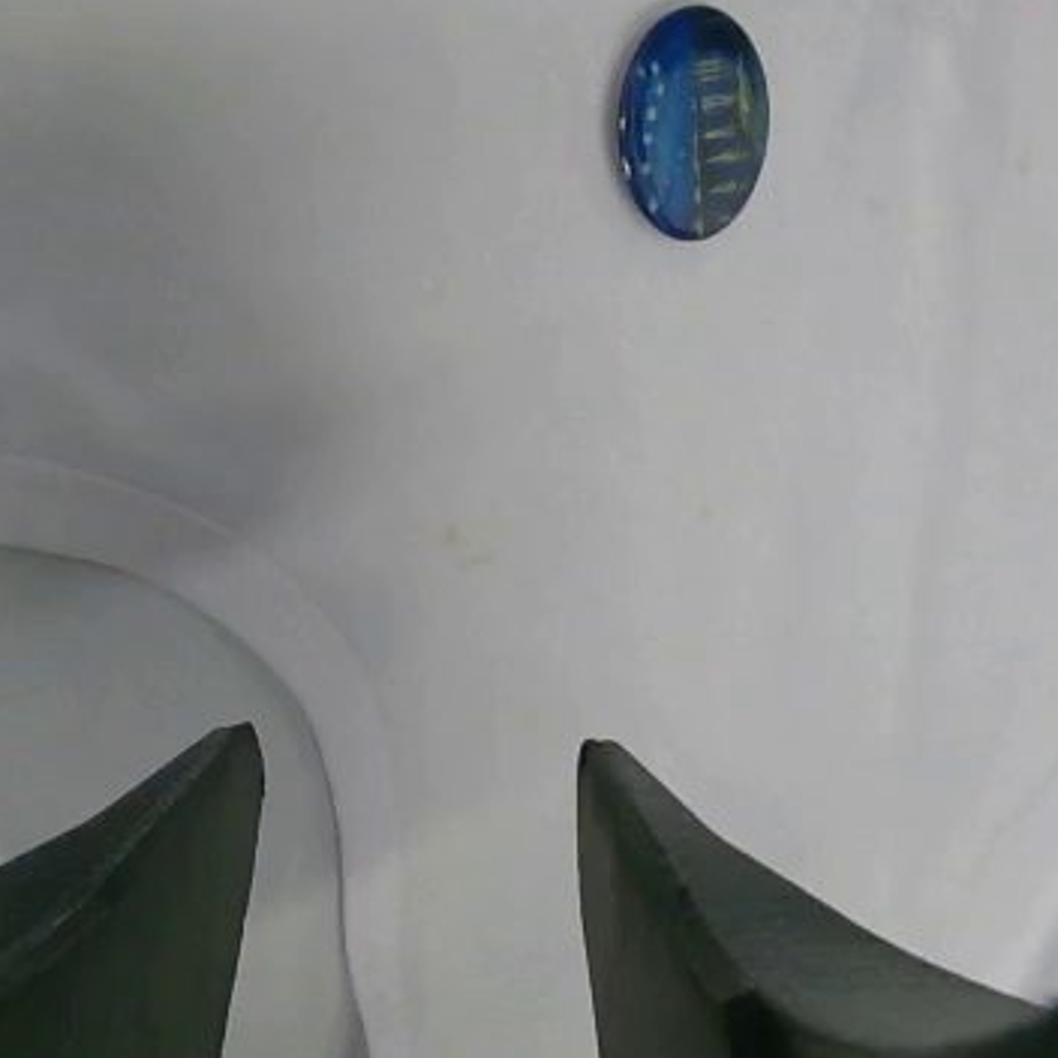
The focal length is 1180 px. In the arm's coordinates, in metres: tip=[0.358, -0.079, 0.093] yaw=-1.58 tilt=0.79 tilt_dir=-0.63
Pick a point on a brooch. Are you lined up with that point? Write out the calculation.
Brooch: at (692, 121)
Spot straight below the gripper: (214, 617)
Offset right in the image: about 0.098 m
Offset up in the image: about 0.091 m
Image right, in the arm's axes = (cos(yaw), sin(yaw)) = (cos(-1.58), sin(-1.58)) = (-0.009, -1.000)
Image up, in the arm's axes = (-sin(yaw), cos(yaw)) = (1.000, -0.009)
Move = offset right * image right + offset up * image up = 0.098 * (-0.009, -1.000) + 0.091 * (1.000, -0.009) = (0.090, -0.099) m
Goal = tip + move = (0.358, -0.079) + (0.090, -0.099) = (0.448, -0.178) m
Distance to move = sqrt(0.090^2 + (-0.099)^2) = 0.134 m
Lined up (within 0.02 m)? 0.134 >= 0.02, so no
